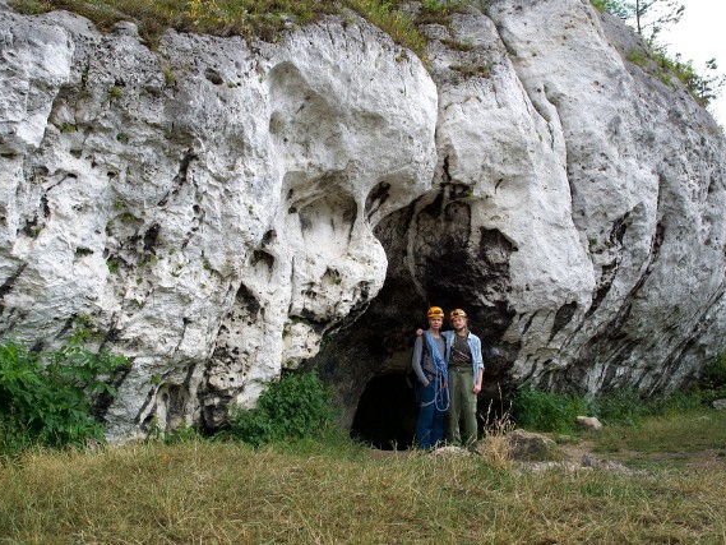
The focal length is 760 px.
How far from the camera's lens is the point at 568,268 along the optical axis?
9.65 meters

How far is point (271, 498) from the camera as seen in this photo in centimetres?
450

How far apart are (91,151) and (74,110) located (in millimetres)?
326

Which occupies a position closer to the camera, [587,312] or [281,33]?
[281,33]

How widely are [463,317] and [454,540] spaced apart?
4439mm

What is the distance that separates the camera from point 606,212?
10.2 meters

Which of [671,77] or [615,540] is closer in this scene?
[615,540]

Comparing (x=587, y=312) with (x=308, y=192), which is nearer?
(x=308, y=192)

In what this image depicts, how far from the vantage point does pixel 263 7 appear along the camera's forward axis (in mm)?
7314

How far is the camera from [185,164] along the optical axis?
6.34m

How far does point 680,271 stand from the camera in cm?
1172

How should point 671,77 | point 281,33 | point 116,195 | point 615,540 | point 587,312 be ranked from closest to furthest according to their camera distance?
1. point 615,540
2. point 116,195
3. point 281,33
4. point 587,312
5. point 671,77

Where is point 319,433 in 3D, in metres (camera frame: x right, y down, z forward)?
(-0.43, 1.60, 7.62)

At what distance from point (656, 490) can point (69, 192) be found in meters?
4.72

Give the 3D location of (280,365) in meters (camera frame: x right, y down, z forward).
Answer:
(-0.82, 0.92, 7.58)

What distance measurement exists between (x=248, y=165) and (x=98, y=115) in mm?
1361

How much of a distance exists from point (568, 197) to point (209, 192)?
17.1 ft

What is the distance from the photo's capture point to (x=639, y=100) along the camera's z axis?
11.0 metres

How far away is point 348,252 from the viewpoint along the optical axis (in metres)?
8.37

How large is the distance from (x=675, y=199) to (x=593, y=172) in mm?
1865

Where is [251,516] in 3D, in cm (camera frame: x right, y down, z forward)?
(-62, 136, 425)

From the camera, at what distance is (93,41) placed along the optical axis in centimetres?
584

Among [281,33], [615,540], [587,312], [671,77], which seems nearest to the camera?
[615,540]
